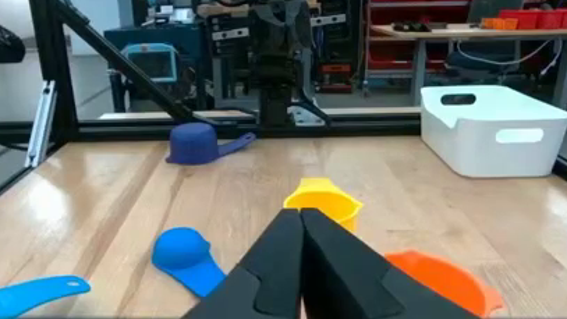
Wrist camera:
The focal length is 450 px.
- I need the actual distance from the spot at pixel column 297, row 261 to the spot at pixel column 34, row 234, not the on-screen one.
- 472 mm
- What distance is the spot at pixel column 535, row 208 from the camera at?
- 520 mm
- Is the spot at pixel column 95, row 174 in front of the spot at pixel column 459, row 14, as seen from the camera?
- yes
